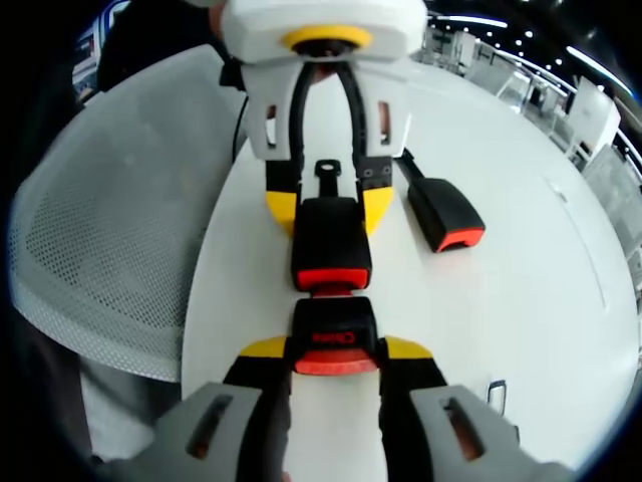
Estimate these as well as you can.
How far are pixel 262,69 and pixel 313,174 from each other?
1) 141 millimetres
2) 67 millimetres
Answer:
1) 141 millimetres
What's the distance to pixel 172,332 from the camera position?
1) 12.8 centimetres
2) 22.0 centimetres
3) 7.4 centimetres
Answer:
1) 12.8 centimetres
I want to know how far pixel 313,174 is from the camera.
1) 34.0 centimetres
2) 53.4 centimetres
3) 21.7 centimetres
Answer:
3) 21.7 centimetres
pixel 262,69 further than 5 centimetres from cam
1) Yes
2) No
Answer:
1) Yes
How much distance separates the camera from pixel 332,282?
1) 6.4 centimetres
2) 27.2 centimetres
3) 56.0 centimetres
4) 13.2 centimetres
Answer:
4) 13.2 centimetres
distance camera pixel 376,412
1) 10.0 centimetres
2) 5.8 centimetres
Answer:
1) 10.0 centimetres
